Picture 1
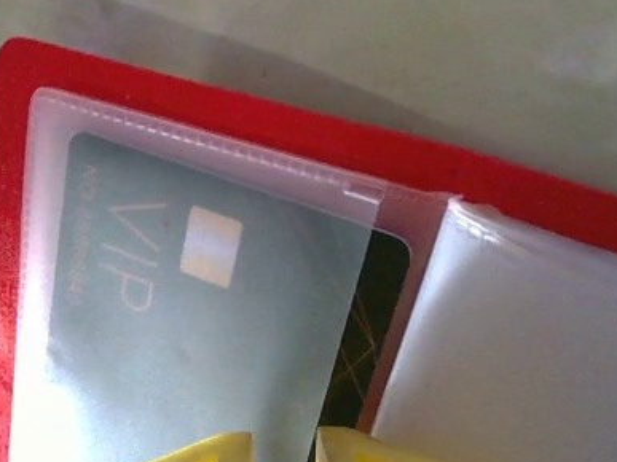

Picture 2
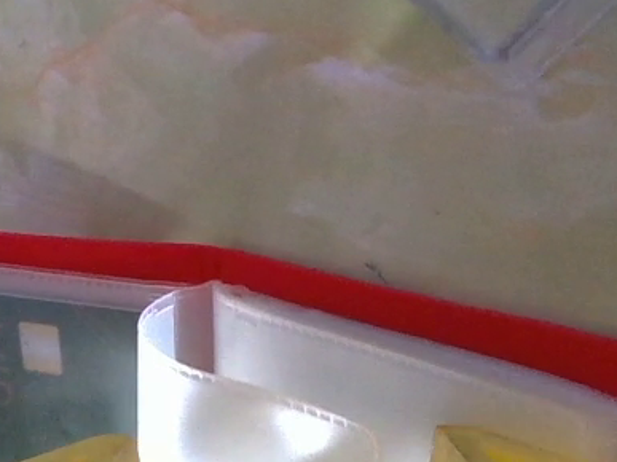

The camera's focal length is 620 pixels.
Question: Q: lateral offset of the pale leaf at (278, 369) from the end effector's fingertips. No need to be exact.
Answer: 1 millimeter to the left

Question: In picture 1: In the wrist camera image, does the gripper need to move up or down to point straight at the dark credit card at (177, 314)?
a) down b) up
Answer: b

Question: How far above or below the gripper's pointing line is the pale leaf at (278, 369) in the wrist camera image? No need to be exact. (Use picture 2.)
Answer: 4 millimeters up

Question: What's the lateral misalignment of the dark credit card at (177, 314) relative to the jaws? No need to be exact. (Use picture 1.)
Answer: 17 millimeters to the left

